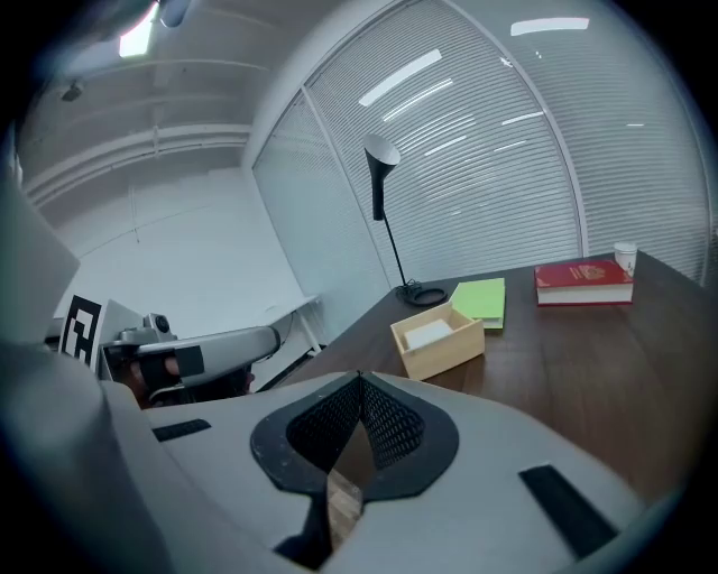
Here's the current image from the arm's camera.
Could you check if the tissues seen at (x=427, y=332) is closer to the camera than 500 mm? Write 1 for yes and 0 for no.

1

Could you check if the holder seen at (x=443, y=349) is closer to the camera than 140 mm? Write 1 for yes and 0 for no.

0

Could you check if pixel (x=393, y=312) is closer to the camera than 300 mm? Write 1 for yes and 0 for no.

0

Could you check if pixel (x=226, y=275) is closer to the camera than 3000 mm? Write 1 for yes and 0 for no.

1

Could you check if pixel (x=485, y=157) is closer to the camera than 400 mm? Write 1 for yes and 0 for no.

0

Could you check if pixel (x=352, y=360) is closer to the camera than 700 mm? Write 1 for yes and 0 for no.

1

